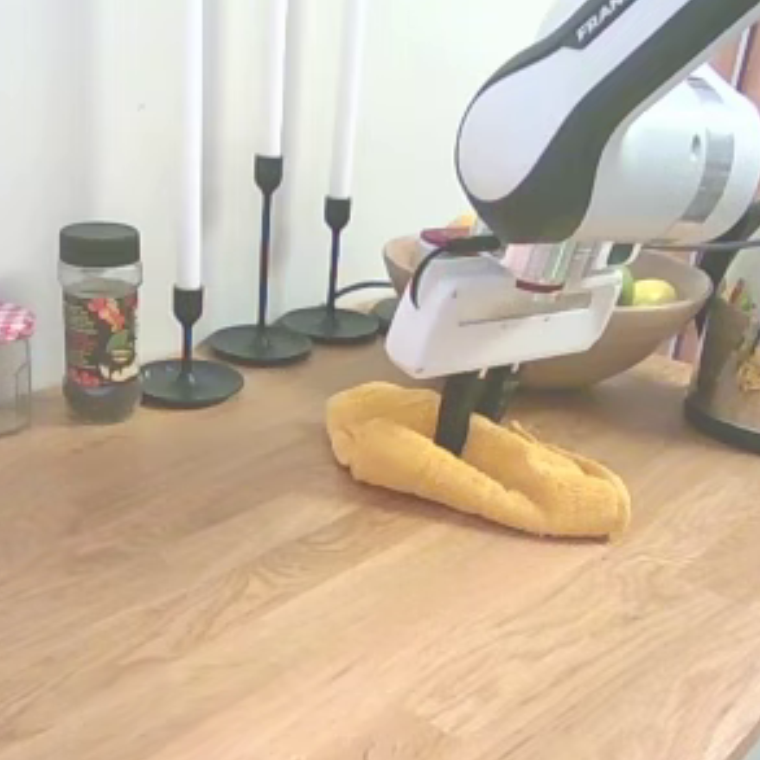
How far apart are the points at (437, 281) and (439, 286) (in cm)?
0.4
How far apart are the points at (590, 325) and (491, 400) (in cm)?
9.6
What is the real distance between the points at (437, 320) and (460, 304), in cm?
2.0
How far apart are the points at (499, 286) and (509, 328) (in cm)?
4.3
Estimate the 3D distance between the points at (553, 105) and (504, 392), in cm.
29.4
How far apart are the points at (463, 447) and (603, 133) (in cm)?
31.8
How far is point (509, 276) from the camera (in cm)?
68.3
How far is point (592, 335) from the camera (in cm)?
77.8
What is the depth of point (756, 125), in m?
0.558
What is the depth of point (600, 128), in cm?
49.4
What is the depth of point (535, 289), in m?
0.690
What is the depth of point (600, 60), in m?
0.484
